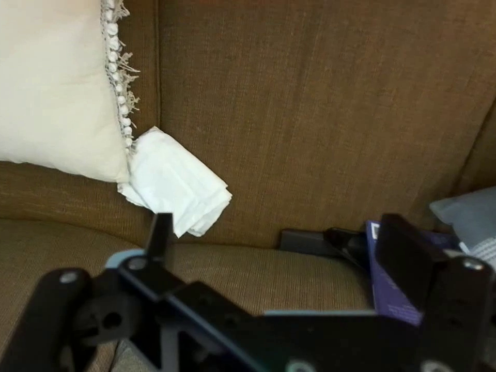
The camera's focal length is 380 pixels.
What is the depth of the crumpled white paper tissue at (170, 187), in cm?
71.6
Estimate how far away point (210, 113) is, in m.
0.651
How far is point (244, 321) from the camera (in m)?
0.084
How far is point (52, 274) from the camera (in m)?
0.107
